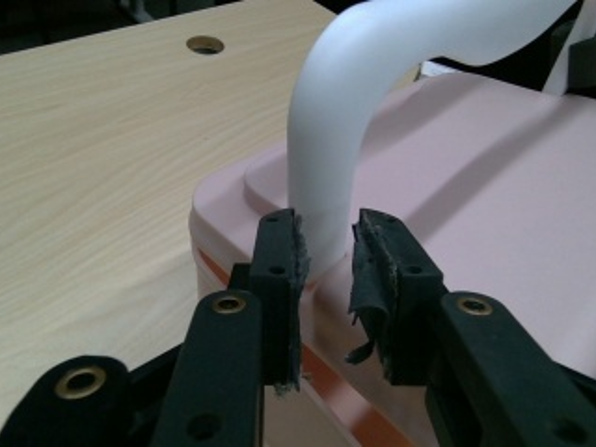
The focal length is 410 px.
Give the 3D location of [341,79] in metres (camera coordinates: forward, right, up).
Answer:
(0.086, 0.009, 0.031)

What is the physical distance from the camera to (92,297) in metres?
0.289

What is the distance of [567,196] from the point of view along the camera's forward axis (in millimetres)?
164

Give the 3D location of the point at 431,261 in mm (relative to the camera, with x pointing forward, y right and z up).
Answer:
(82, 27, -8)

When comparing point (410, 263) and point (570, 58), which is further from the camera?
point (570, 58)

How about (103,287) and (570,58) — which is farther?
(103,287)

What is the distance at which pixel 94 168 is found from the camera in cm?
36.4

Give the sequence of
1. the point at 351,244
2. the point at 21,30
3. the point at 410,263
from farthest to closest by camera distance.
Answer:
the point at 21,30, the point at 351,244, the point at 410,263

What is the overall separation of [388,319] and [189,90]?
0.443 m

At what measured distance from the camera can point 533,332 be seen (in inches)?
3.80

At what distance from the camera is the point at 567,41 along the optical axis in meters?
0.207

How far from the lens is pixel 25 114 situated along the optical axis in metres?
0.392

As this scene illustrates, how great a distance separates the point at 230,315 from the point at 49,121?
415 millimetres

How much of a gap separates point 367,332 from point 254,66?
49.3 cm

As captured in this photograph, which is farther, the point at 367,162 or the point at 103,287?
the point at 103,287

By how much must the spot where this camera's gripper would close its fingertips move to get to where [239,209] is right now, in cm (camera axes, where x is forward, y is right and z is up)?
(5.9, -3.3, 1.3)

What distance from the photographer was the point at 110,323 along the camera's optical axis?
0.279m

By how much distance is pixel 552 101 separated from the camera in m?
0.217

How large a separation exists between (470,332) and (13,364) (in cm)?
28.9

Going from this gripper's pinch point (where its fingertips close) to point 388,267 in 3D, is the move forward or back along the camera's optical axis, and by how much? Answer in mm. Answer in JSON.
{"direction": "back", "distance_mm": 29}

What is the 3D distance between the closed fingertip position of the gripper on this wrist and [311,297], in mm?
17

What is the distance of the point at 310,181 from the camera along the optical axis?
0.336 ft

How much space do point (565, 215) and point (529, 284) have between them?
5.5 centimetres

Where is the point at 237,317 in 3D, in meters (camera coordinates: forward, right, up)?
(0.068, -0.010, -0.016)

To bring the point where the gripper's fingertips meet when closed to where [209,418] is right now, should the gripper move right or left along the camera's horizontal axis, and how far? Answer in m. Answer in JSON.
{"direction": "left", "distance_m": 0.019}

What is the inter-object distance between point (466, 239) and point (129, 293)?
0.245 metres

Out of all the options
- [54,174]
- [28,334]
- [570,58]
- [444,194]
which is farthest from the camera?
[54,174]
